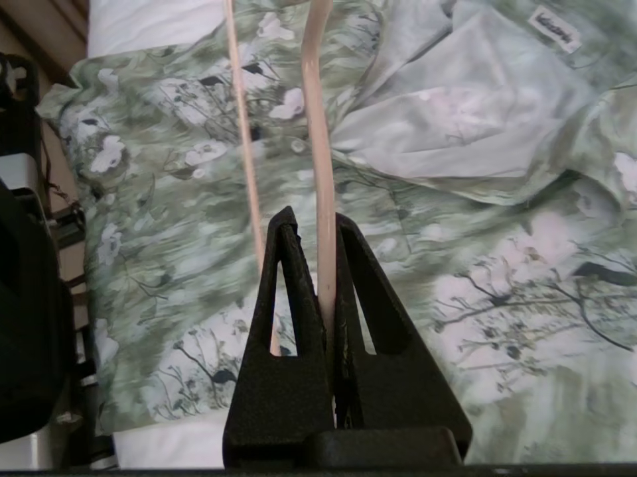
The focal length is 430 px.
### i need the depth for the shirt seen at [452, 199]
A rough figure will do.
about 34 cm

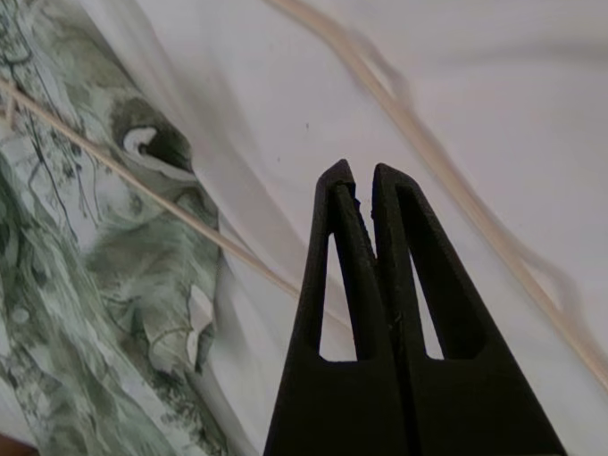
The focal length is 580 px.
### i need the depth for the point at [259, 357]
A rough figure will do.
about 29 cm

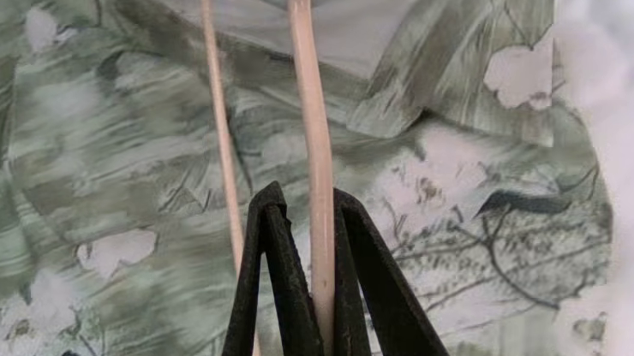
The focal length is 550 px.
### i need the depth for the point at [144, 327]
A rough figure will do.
about 24 cm

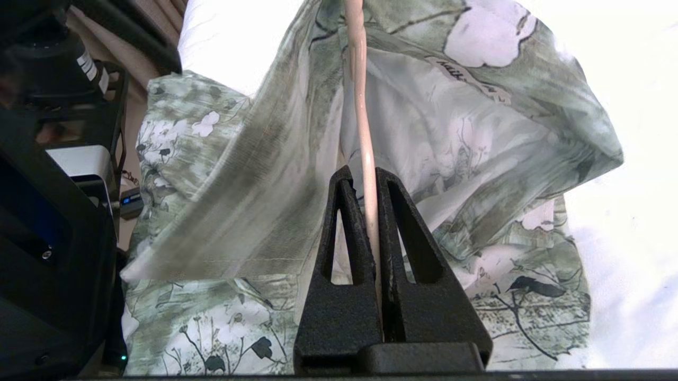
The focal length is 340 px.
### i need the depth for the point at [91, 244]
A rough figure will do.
about 39 cm

